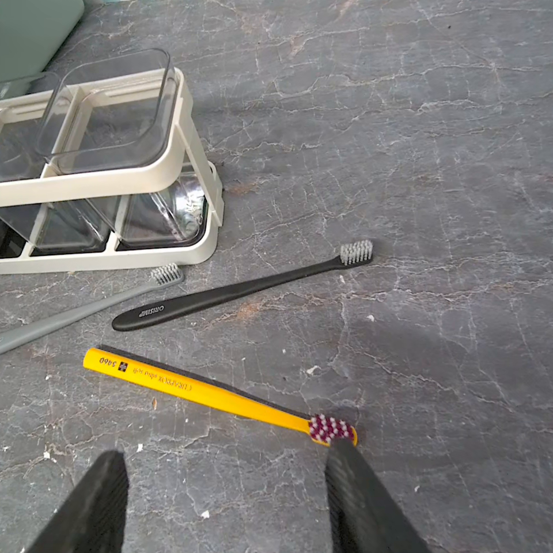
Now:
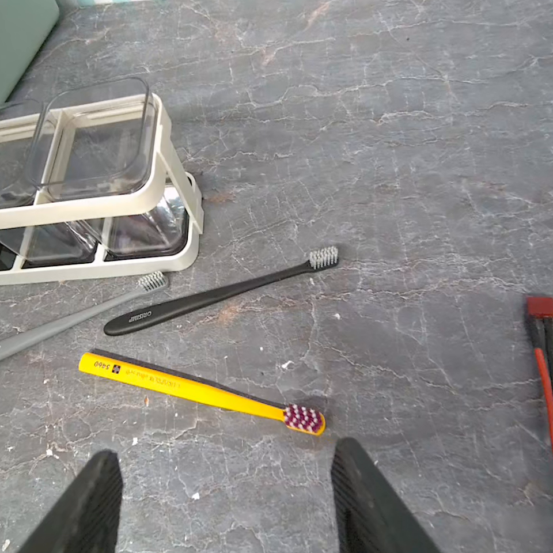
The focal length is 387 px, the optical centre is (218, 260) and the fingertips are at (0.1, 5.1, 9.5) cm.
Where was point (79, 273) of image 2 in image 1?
[89, 263]
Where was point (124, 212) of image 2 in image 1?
[137, 190]
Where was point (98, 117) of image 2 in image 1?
[115, 95]
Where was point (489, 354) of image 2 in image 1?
out of view
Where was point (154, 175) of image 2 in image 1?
[171, 148]
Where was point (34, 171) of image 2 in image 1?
[45, 142]
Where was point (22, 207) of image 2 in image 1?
[28, 180]
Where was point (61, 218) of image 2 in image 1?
[70, 194]
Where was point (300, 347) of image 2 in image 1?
[328, 350]
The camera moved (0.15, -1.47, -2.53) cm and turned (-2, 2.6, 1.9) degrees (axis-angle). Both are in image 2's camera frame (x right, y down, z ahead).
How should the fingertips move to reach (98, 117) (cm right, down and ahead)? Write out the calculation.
Match in image 1: (115, 95)
Lens distortion: small
Without the rotation = (115, 95) rotated by (2, -2.6, -1.9) degrees = (88, 80)
Parallax in y = 80 - 117 = -37 px
Pixels from centre = 80 - 260 = -180 px
Depth = (focal length * move down - pixels from centre * move ahead) / parallax = (387 * (-1.47) - (-180) * (-2.53)) / (-37) = (-568.89 - 455.4) / (-37) = -1024.29 / (-37) = 27.7 cm
Right of the camera: about -8.6 cm
Down from the camera: about -9.4 cm
Offset = (right, down, depth) - fingertips = (-8.6, -9.4, 27.7) - (0.1, 5.1, 9.5) = (-8.7, -14.5, 18.2) cm
Between the fingers? no
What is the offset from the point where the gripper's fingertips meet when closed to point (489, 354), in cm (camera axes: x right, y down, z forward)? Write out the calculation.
Match in image 1: out of view, so can't triangulate
Depth: about 24.0 cm
Right of the camera: about 16.8 cm
Down from the camera: about 5.5 cm
Offset = (right, down, depth) - fingertips = (16.8, 5.5, 24.0) - (0.1, 5.1, 9.5) = (16.7, 0.4, 14.5) cm
Between the fingers? no
